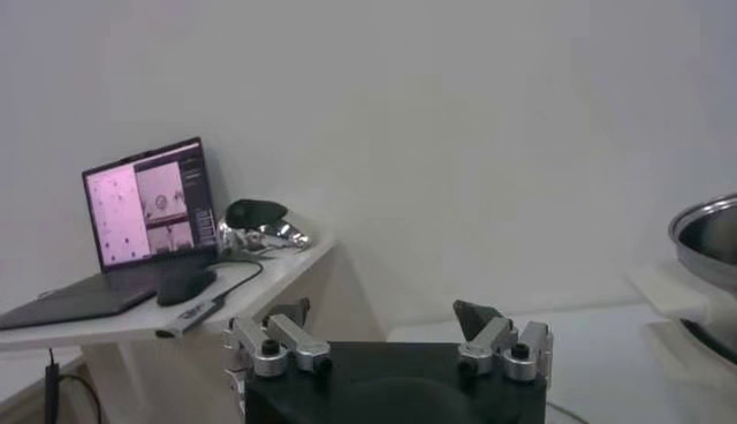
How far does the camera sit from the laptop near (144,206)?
83.7cm.
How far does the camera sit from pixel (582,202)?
63.3cm.
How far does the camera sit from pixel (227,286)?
55.8cm.
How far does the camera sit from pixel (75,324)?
56.7cm.
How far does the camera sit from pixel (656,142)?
59.0cm.
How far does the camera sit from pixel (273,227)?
70.8cm.
